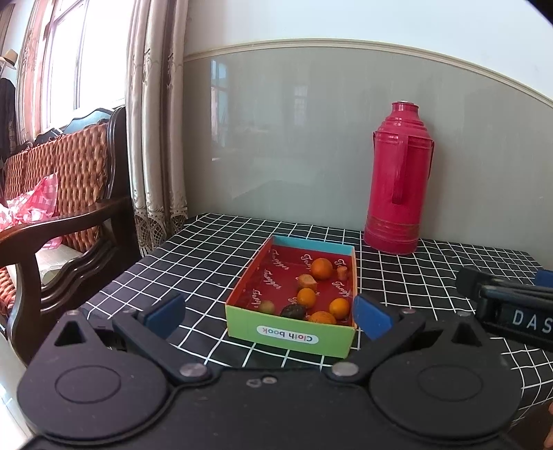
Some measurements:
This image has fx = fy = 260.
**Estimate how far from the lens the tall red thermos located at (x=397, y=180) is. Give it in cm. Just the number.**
49.5

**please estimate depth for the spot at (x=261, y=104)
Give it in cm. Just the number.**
68.2

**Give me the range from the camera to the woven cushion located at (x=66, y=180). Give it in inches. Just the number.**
31.2

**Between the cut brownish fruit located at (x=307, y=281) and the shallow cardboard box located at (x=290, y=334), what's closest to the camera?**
shallow cardboard box

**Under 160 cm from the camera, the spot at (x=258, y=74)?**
Yes

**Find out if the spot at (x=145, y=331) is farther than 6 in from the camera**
No

